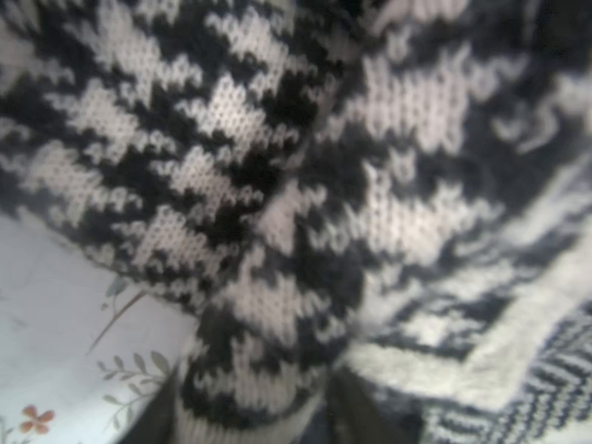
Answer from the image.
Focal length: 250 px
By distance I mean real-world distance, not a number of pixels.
(1) how far the spot at (147,76) from the spot at (93,220)
Solution: 0.041 meters
(2) Guess how far the spot at (139,377) is from the lens.
Solution: 0.087 meters
(3) what is distance between the spot at (139,377) and the spot at (4,234)
Solution: 0.065 meters
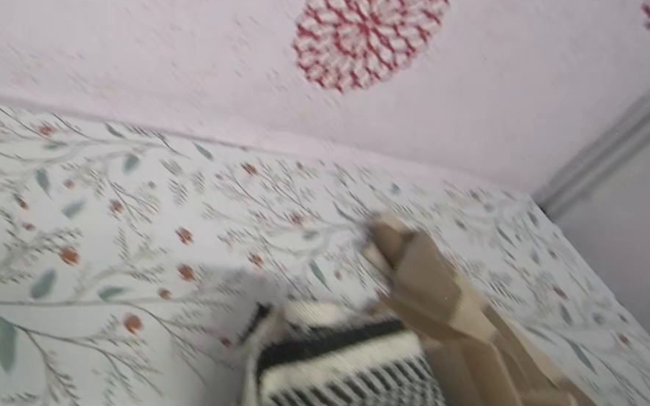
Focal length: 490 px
(4) how far the spot at (264,333) from the spot at (187,244)
Solution: 0.105 meters
(5) Guess how far the spot at (319,201) is from the lens.
Solution: 0.589 meters
(6) what is distance between the spot at (231,204) and the spot at (319,201)
Solution: 0.120 meters
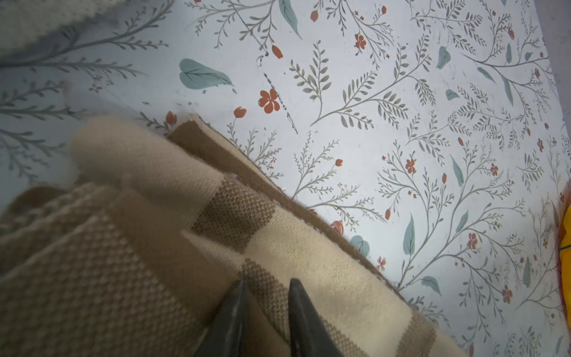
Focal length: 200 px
(7) how far the spot at (369,112) from the spot at (138,31)
Solution: 0.166 meters
(8) Guess how far the spot at (419,103) is from the lens.
Solution: 0.184 meters
(9) what is distance between the spot at (434,273) and the spot at (419,103)
Solution: 0.141 meters
